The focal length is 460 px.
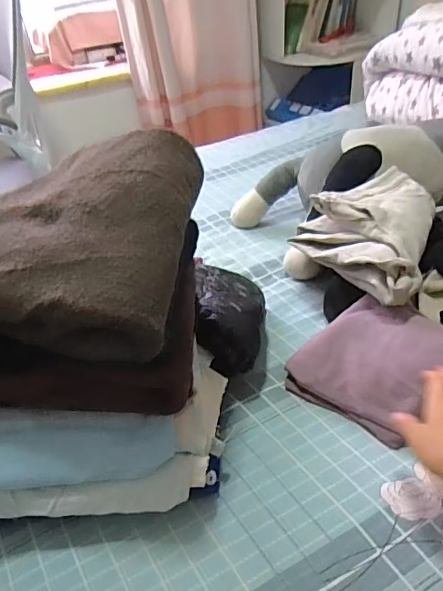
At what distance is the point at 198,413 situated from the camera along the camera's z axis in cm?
53.0

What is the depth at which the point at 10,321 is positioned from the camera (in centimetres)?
40.8

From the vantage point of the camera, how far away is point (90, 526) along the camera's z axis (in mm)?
500

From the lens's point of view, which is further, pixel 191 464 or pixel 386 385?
pixel 386 385

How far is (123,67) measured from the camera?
2202mm

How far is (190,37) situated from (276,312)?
5.576 feet

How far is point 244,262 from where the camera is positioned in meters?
1.006

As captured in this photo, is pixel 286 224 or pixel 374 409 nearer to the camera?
pixel 374 409

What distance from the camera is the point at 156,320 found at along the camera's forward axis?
1.349ft

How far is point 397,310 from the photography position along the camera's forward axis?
678 mm

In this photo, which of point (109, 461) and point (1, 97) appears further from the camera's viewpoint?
point (1, 97)

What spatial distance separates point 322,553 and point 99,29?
253.4 cm

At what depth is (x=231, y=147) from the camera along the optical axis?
1.600 metres

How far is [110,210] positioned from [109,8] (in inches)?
95.61

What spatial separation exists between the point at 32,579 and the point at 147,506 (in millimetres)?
152

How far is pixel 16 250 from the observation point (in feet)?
1.430

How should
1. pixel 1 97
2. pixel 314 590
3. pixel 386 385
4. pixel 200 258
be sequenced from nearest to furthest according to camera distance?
pixel 314 590
pixel 386 385
pixel 200 258
pixel 1 97

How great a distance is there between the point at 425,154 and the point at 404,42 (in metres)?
0.647

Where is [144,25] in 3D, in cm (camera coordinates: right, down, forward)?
(-28.3, -96.8, 199.3)

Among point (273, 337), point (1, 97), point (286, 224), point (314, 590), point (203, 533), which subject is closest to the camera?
point (314, 590)

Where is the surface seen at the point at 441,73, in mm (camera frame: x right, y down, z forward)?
(581, -555, 1343)

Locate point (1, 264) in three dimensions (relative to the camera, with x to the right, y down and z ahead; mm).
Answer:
(-194, -22, 427)

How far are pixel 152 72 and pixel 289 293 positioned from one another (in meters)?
1.509
